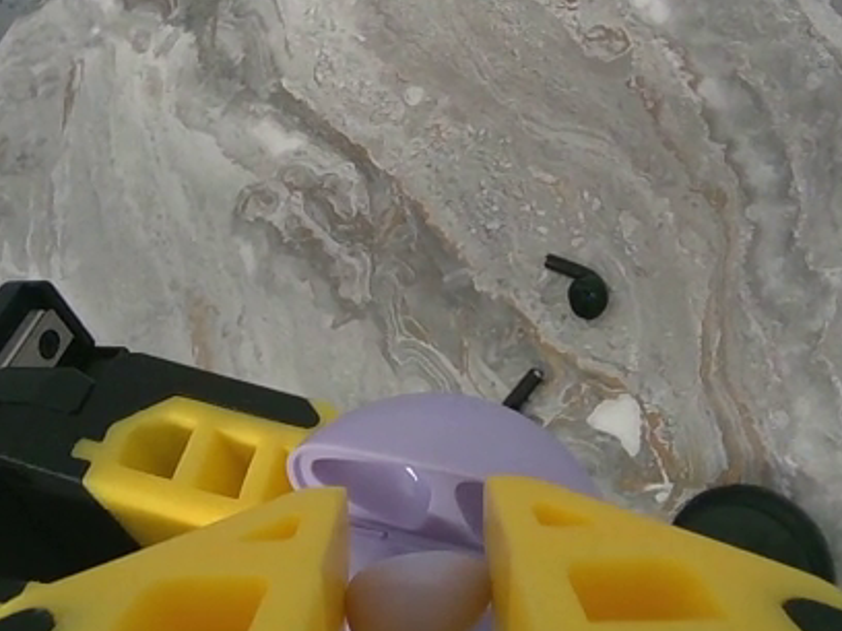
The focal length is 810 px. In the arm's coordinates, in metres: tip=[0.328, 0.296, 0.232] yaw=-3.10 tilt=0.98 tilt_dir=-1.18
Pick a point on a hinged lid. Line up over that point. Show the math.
Hinged lid: pixel (426, 460)
Spot straight below the gripper: (479, 527)
Gap right in the picture: about -0.008 m
Gap up in the picture: about 0.009 m
Picture right, in the arm's axes = (cos(yaw), sin(yaw)) = (cos(-3.10), sin(-3.10)) = (-0.999, -0.042)
Picture up, in the arm's axes = (-sin(yaw), cos(yaw)) = (0.042, -0.999)
Move = gap right * picture right + gap up * picture up = -0.008 * (-0.999, -0.042) + 0.009 * (0.042, -0.999) = (0.008, -0.009) m
Target = tip + move = (0.328, 0.296) + (0.008, -0.009) = (0.336, 0.287) m
Distance to move = sqrt(0.008^2 + (-0.009)^2) = 0.012 m
Lined up to begin with (within 0.02 m)? 0.012 < 0.02, so yes
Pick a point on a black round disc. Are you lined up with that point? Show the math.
Black round disc: pixel (756, 522)
Spot straight below the gripper: (479, 527)
Gap right in the picture: about 0.016 m
Gap up in the picture: about 0.010 m
Picture right, in the arm's axes = (cos(yaw), sin(yaw)) = (cos(-3.10), sin(-3.10)) = (-0.999, -0.042)
Picture up, in the arm's axes = (-sin(yaw), cos(yaw)) = (0.042, -0.999)
Move = gap right * picture right + gap up * picture up = 0.016 * (-0.999, -0.042) + 0.010 * (0.042, -0.999) = (-0.016, -0.011) m
Target = tip + move = (0.328, 0.296) + (-0.016, -0.011) = (0.312, 0.285) m
Distance to move = sqrt((-0.016)^2 + (-0.011)^2) = 0.019 m
Lined up (within 0.02 m)? 0.019 < 0.02, so yes
